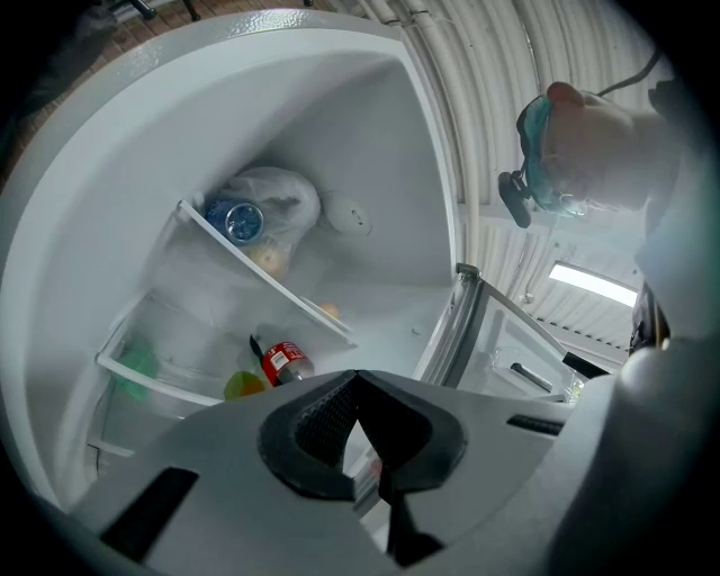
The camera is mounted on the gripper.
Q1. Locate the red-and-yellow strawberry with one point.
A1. The camera can't see the red-and-yellow strawberry from here.

Q2. Where in the image do you see a blue can, and how far from the camera (in inches)?
A2. (241, 219), 7.9 inches

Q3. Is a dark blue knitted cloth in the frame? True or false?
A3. False.

Q4. Work out how far the point at (325, 277) is from the camera's viewpoint.
A4. Depth: 22.8 inches.

